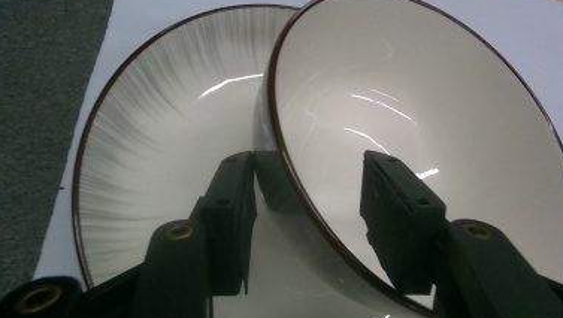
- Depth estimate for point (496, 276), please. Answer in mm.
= 53
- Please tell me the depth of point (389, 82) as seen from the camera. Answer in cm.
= 15.5
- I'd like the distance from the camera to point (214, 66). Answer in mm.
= 153
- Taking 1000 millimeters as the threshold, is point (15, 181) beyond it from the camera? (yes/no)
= no
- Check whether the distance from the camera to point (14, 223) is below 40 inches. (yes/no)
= yes
